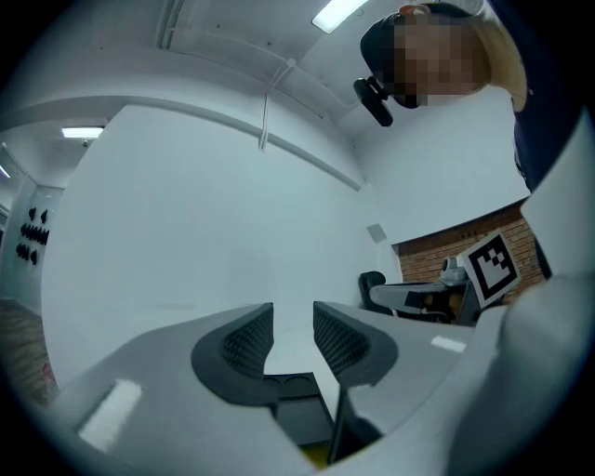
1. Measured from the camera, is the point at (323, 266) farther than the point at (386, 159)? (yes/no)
no
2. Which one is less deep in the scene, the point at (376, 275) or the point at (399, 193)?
point at (376, 275)
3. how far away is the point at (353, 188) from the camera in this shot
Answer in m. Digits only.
1.52
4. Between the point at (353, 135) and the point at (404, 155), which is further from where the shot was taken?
point at (353, 135)
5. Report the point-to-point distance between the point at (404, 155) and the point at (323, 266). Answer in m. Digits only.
1.67
